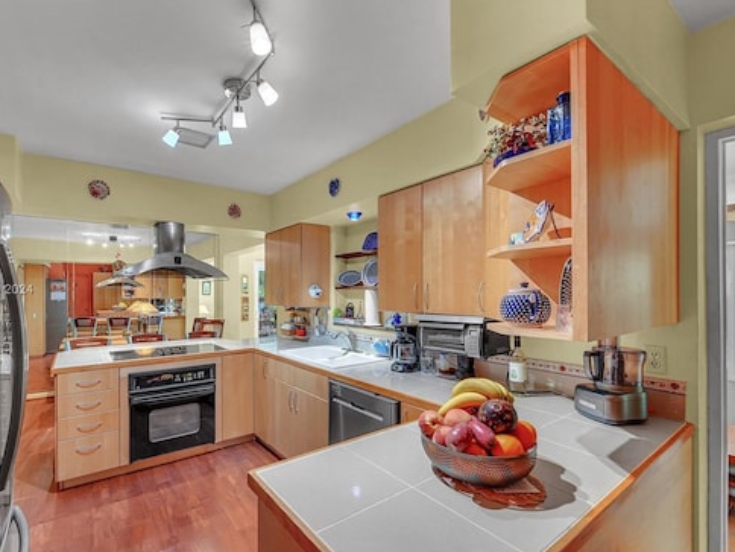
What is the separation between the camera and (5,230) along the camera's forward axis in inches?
38.5

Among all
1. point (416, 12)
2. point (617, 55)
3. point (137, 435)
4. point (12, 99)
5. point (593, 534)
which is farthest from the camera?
point (137, 435)

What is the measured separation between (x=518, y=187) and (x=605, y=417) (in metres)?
0.95

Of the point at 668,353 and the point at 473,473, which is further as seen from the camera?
the point at 668,353

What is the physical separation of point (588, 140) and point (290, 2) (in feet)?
3.86

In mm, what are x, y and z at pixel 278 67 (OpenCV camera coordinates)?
(-460, -1031, 1784)

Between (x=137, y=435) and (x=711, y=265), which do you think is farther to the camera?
(x=137, y=435)

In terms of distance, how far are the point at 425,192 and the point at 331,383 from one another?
1.40 m

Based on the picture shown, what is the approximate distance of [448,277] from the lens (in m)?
2.20

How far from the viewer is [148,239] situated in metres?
4.94

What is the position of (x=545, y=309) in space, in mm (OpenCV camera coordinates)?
(649, 130, 1430)

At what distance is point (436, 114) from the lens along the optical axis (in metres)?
2.31

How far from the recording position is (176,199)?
324 centimetres

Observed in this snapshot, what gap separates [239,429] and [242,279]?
377 cm

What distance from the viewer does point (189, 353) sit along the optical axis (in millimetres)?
2907

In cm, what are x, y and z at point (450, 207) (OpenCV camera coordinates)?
(47, -40, 223)

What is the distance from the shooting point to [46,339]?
573cm

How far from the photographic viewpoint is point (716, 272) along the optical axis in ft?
5.41

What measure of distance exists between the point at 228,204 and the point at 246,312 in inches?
132

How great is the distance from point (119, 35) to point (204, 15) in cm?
42

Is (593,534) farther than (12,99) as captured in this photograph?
No

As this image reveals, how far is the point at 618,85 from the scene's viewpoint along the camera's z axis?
1.22 m

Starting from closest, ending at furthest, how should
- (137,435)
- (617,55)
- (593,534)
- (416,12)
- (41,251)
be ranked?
(593,534) → (617,55) → (416,12) → (137,435) → (41,251)
